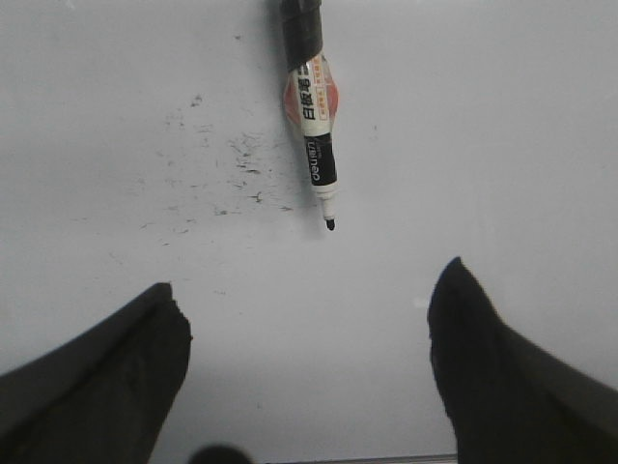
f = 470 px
the whiteboard at (501,145) observed depth:
28 cm
farthest of the marker at (312,116) and point (395,365):
Point (395,365)
point (375,265) camera range:
31 cm
camera range to point (492,285):
32 cm
point (111,193) camera depth:
28 cm
direct distance the marker at (312,116)–point (375,265):
11 cm
depth reading for point (3,43):
25 cm
measured distance the whiteboard at (501,145) to point (111,193):
23 cm
